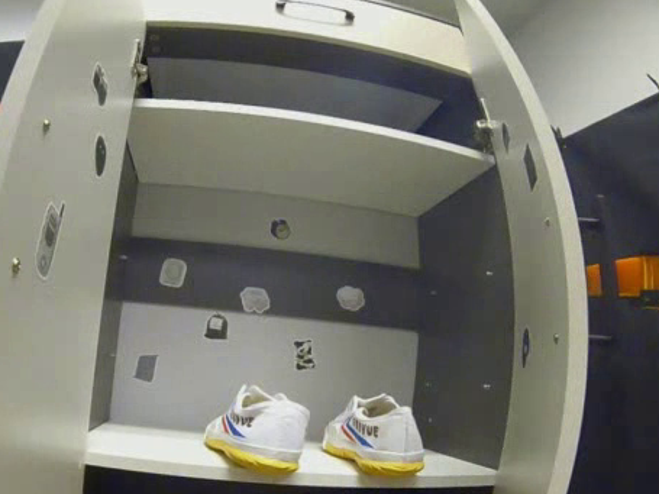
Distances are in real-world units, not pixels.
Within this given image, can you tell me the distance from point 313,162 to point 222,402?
0.448 meters

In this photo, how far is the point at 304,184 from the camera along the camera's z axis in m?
0.779

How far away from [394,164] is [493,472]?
1.570 feet

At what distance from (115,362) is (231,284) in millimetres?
240

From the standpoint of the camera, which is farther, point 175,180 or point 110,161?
point 175,180

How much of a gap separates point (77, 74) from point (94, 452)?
393 millimetres

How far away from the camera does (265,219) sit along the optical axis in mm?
800

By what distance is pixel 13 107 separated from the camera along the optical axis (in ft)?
0.644

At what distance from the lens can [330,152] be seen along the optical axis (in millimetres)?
667

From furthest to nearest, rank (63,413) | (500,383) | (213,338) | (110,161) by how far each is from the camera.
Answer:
(213,338), (500,383), (110,161), (63,413)

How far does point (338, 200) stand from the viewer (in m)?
0.834

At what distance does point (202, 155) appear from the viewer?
681 mm

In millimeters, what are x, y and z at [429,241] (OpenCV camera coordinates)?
(180, -18, 820)

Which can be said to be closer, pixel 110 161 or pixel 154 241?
pixel 110 161

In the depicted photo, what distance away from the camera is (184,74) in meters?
0.705

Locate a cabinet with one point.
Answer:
(293,157)

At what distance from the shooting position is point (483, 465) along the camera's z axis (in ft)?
1.679

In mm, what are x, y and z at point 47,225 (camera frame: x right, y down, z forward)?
(-170, -22, 248)
